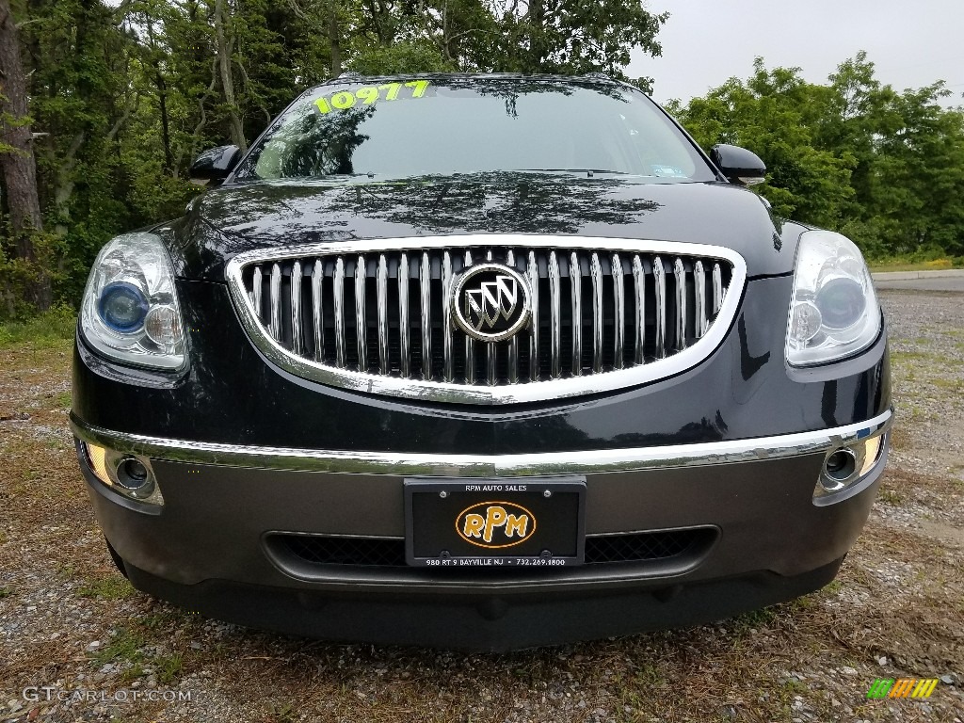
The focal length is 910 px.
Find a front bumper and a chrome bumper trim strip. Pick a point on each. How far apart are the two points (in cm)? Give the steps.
Front bumper: at (459, 602), depth: about 196.6 cm
Chrome bumper trim strip: at (487, 462), depth: about 185.3 cm
Gap across the image: about 31.9 cm
Depth gap = 196.6 - 185.3 = 11.3 cm
Distance = sqrt(gap across the image^2 + depth gap^2) = sqrt(31.9^2 + 11.3^2) = 33.8 cm
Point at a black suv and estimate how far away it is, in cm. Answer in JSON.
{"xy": [482, 376], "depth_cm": 195.0}
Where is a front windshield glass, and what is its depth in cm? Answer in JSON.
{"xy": [474, 131], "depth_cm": 309.9}
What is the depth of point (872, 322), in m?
2.121
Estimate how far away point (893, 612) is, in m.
2.571
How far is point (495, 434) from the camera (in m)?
1.866
